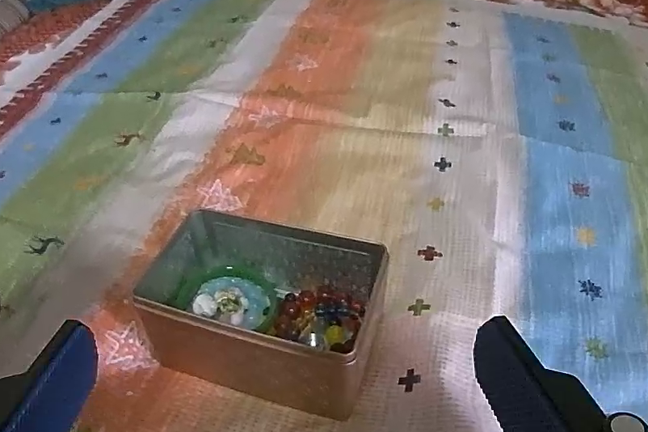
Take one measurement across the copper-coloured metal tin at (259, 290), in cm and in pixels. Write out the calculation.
True span ≈ 11.3 cm
Opposite edges: (234, 390), (277, 224)
Apparent span = √((277 − 234)² + (390 − 224)²) = 171 px
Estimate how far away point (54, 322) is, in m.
0.339
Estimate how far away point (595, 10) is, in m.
0.758
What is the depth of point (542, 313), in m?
0.327
